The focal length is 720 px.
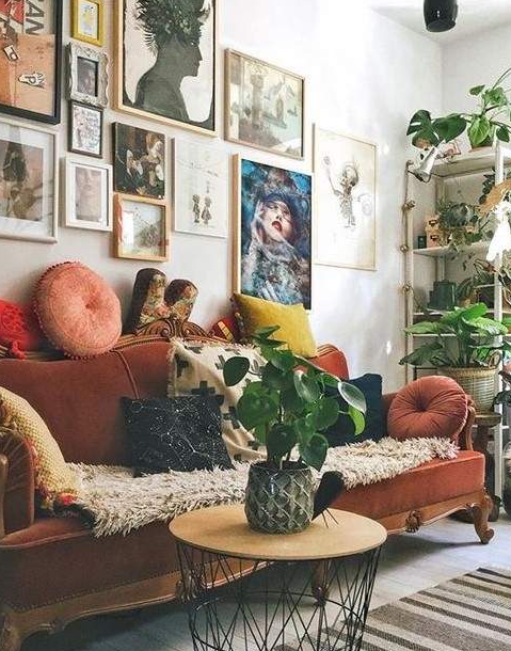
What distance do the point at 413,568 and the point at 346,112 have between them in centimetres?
251

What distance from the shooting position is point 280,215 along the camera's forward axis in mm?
3665

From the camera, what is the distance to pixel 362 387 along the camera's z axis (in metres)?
3.41

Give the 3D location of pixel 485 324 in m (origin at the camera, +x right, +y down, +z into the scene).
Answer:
(1.20, 0.00, 3.74)

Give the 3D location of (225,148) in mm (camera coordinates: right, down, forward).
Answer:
(-144, -850, 3445)

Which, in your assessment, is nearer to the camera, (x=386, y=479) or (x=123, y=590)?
(x=123, y=590)

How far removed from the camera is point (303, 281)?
3766mm

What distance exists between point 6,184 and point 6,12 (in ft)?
2.14

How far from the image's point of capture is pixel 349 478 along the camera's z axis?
257 centimetres

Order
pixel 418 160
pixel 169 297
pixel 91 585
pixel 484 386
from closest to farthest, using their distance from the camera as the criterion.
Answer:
pixel 91 585 < pixel 169 297 < pixel 484 386 < pixel 418 160

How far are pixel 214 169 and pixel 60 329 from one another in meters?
1.18

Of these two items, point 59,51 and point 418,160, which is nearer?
point 59,51

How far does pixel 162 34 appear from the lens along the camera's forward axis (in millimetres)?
3160

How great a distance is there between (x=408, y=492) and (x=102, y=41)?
7.29ft

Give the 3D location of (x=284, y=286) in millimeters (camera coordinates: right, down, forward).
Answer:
(147, -199, 3657)

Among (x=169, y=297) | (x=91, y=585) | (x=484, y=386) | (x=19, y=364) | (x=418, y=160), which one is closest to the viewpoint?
(x=91, y=585)

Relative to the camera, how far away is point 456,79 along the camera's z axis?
15.4 feet

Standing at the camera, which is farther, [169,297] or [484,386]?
[484,386]

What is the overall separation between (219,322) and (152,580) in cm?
150

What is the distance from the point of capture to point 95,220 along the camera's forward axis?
2.91 metres

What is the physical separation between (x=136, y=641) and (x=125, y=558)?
1.28 feet

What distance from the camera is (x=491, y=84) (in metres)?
4.51

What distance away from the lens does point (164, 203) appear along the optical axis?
3.16 m
